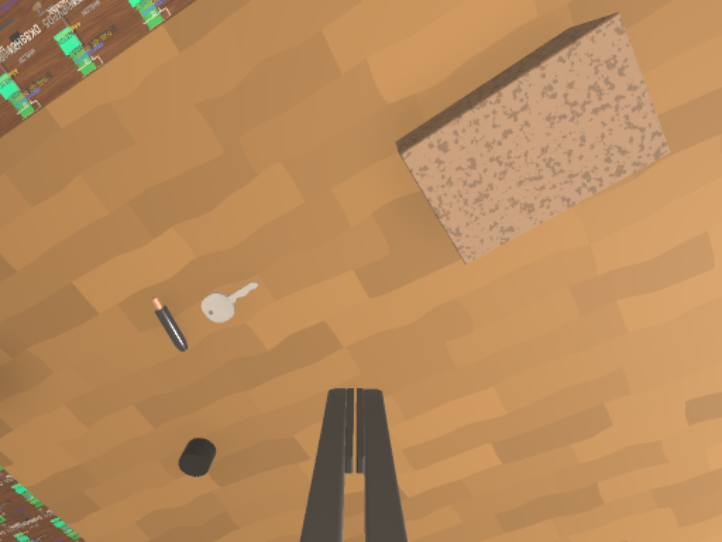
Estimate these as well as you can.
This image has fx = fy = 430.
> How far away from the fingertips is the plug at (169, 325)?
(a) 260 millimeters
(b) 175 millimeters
(a)
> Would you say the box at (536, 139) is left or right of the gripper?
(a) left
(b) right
(b)
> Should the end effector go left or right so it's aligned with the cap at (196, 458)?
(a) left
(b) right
(a)
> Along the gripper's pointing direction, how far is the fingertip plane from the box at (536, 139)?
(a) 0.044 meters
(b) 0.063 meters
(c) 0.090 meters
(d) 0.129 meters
(d)
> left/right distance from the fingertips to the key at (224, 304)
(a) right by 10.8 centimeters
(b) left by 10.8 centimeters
(b)
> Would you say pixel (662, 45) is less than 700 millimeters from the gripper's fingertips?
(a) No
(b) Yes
(b)
